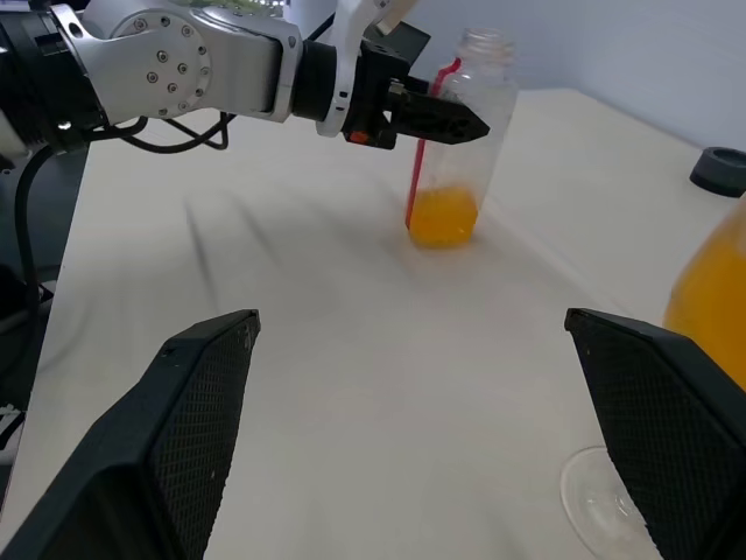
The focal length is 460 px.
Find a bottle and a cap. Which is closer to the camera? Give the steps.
Bottle: at (451, 175), depth ≈ 35.3 cm
Cap: at (718, 172), depth ≈ 51.9 cm
Comparison: 35.3 < 51.9
Closer: bottle
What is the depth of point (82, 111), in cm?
24.4
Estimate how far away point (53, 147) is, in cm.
24.9
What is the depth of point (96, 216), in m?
0.39
